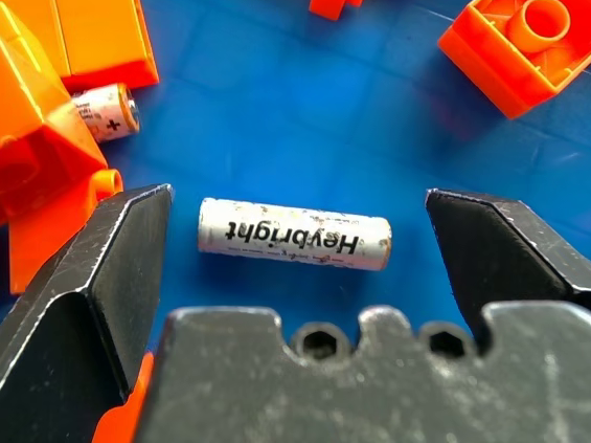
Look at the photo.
- Edge to edge, how wide is the battery at x=240, y=228?
- Roughly 1.3 centimetres
- Looking at this picture, how long is the battery at x=240, y=228?
- Roughly 4.9 centimetres
